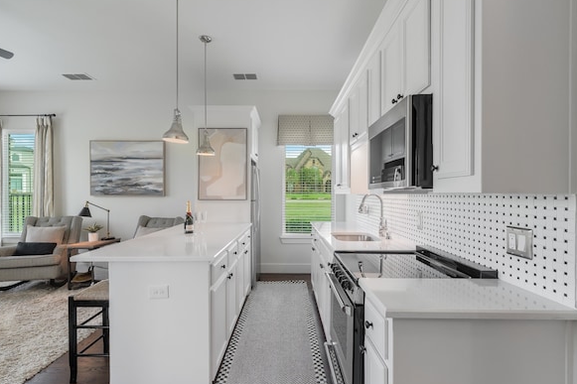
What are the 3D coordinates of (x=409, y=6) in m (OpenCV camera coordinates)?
(0.62, -0.95, 1.57)

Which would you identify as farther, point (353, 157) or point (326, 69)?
point (326, 69)

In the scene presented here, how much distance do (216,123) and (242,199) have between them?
1.08m

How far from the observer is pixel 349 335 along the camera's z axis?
4.71 ft

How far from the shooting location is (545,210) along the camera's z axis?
1.11m

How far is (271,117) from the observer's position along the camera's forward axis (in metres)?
4.86

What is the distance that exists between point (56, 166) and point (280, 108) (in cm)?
377

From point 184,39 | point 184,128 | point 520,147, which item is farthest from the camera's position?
point 184,128

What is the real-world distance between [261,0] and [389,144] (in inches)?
72.9

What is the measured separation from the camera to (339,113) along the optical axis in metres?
3.63

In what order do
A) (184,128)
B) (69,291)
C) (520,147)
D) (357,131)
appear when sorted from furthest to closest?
(184,128)
(69,291)
(357,131)
(520,147)

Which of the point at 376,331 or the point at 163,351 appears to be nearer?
the point at 376,331

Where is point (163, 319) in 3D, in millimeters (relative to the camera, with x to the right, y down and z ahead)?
(-751, 764, 1802)

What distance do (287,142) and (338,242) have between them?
2.72m

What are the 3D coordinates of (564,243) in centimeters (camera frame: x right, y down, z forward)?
(94, 18, 104)

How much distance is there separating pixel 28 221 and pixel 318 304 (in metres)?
4.51

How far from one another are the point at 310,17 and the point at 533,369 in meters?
2.99

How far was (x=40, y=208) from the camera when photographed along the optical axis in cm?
479

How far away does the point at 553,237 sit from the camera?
1079mm

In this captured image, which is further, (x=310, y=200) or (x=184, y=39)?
(x=310, y=200)

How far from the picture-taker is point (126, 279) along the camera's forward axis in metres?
1.80

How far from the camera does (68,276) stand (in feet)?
13.7

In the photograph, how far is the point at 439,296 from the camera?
1127 millimetres
